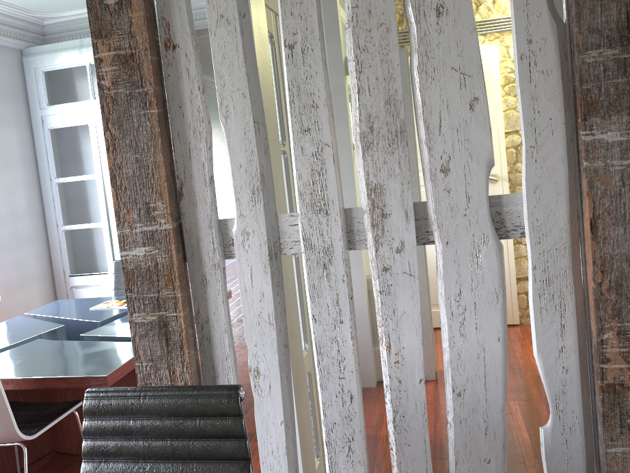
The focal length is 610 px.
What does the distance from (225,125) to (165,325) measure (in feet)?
2.00

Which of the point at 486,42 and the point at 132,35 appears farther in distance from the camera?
the point at 486,42

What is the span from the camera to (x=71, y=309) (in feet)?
14.2

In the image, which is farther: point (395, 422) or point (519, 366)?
point (519, 366)

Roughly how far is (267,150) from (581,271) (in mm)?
896

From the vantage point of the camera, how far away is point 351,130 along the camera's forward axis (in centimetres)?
392

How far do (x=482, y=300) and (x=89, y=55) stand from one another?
458 centimetres

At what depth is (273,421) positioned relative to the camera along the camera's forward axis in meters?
1.80

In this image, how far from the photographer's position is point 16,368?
3048 millimetres

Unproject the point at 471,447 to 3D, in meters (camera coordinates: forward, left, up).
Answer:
(1.69, -0.43, -0.58)

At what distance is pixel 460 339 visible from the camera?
166 centimetres

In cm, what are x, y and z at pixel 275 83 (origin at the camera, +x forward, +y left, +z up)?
(251, 16, 64)

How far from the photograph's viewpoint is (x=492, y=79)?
189 inches

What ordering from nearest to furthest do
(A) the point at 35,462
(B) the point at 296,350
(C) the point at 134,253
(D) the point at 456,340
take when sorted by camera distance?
(D) the point at 456,340, (C) the point at 134,253, (B) the point at 296,350, (A) the point at 35,462

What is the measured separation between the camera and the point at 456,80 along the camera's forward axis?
1.56 meters

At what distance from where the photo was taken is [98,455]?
152 centimetres

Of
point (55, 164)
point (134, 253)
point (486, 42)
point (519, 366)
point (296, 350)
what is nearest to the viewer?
point (134, 253)

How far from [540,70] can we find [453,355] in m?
0.78

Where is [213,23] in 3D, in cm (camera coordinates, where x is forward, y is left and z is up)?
(166, 28, 59)

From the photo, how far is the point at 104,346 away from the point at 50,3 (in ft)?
9.87

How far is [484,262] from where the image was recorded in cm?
161

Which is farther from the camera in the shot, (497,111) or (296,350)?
(497,111)

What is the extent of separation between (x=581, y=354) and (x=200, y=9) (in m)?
4.50
